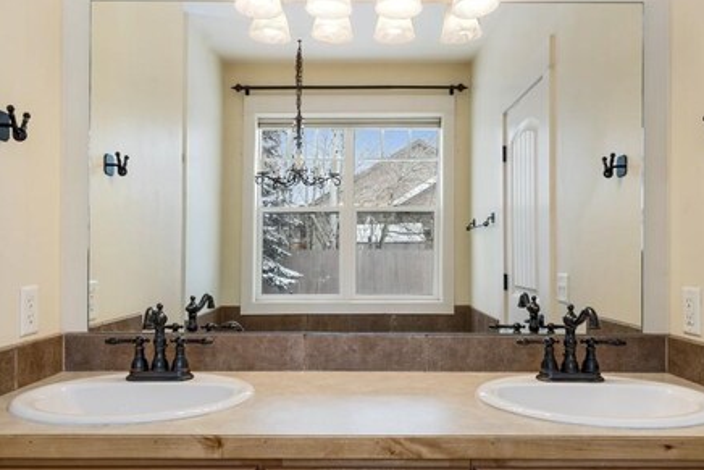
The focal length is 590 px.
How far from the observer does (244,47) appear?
1.73 m

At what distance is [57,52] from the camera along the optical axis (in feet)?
5.47

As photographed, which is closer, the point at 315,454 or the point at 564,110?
the point at 315,454

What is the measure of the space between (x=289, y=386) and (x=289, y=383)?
0.04m

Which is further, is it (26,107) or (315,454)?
(26,107)

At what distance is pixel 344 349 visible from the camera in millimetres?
1666

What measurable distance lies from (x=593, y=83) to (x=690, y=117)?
285 millimetres

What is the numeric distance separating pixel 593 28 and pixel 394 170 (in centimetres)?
70

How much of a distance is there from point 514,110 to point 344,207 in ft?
1.89

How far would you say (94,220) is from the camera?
1.69m

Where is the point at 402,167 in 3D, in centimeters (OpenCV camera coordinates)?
(15, -20, 173)

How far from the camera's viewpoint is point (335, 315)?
170 centimetres

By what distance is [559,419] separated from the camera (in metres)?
1.13

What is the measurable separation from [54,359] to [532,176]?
4.72ft

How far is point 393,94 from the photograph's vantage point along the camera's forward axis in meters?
1.74

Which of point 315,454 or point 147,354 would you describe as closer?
point 315,454

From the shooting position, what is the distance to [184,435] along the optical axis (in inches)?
42.0

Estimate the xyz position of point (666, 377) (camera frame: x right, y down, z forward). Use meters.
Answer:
(0.85, 0.38, 1.57)

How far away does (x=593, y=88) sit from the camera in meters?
1.72

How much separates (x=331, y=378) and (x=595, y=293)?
31.1 inches

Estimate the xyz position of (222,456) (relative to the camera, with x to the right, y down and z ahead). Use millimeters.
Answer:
(-236, 403, 1063)
